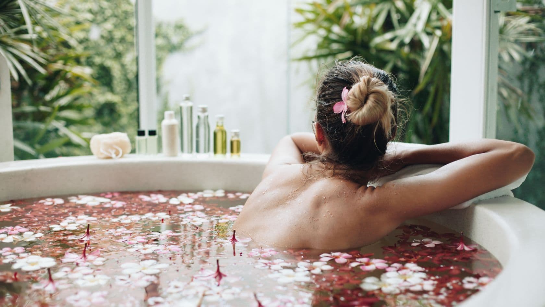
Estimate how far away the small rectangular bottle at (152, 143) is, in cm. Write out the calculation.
Edge pixels: (152, 129), (152, 154)
Actual size ≈ 12.1 cm
Size in the image = 154 − 129 = 25 px
Focal length ≈ 500 px
Distance from the camera = focal length × actual size / size in the image = 500 × 12.1 / 25 = 242.0 cm
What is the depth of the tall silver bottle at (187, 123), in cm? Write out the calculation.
Edge pixels: (186, 94), (186, 153)
Actual size ≈ 28.9 cm
Size in the image = 153 − 94 = 59 px
Distance from the camera = focal length × actual size / size in the image = 500 × 28.9 / 59 = 244.9 cm
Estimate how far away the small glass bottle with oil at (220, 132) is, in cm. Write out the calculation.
Edge pixels: (220, 115), (220, 154)
Actual size ≈ 19.1 cm
Size in the image = 154 − 115 = 39 px
Distance from the camera = focal length × actual size / size in the image = 500 × 19.1 / 39 = 244.9 cm
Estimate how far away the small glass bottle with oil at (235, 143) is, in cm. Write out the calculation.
Edge pixels: (235, 129), (235, 156)
Actual size ≈ 12.7 cm
Size in the image = 156 − 129 = 27 px
Distance from the camera = focal length × actual size / size in the image = 500 × 12.7 / 27 = 235.2 cm
